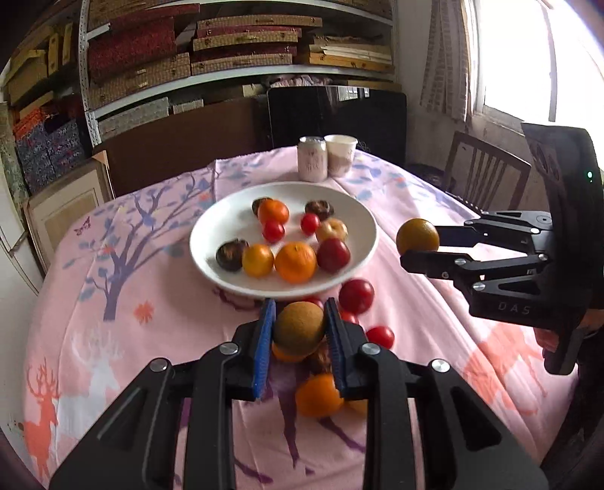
[request] Figure out the depth difference between the spot at pixel (160, 139) and the closer spot at pixel (218, 227)
Answer in centimetres. Just the number.
[reply] 54.5
[request] how far is the spot at pixel (435, 418) from the spot at pixel (413, 95) in real life
Answer in centimetres. Just the number.
[reply] 177.6
[request] Range to the spot at pixel (310, 391)? Answer in centimetres. Just the number.
[reply] 15.0
[request] in the picture how much farther away the spot at pixel (204, 157) is than the spot at pixel (435, 418)
Answer in centimetres. Just the number.
[reply] 98.6
[request] What distance separates the spot at pixel (236, 233) from the camera? Answer in centimetres. Just the number.
[reply] 33.9
[request] Checking: how far is the spot at pixel (413, 95) from my camera right now? Answer in centimetres. Just the number.
[reply] 120.5
[request] How far from the spot at pixel (160, 139) is the spot at pixel (204, 157)? Answer in centimetres. Just the number.
[reply] 25.3
